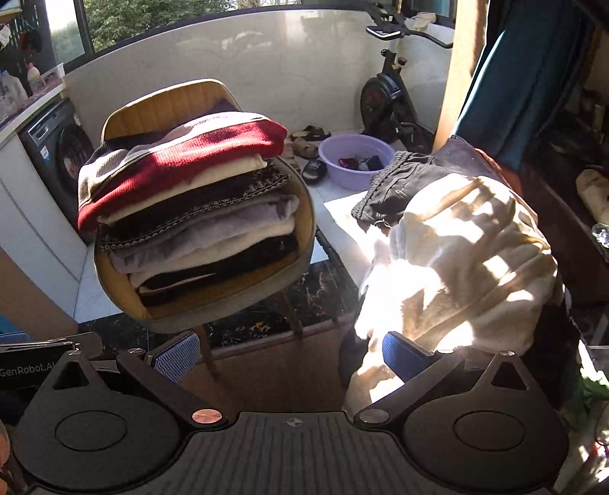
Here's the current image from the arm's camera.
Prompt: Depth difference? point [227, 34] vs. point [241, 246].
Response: 740 millimetres

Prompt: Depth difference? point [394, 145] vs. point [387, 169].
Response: 1011 millimetres

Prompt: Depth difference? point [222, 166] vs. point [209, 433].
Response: 485 millimetres

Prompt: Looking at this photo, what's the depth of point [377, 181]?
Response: 661 millimetres

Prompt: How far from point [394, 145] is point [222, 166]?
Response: 1519 millimetres

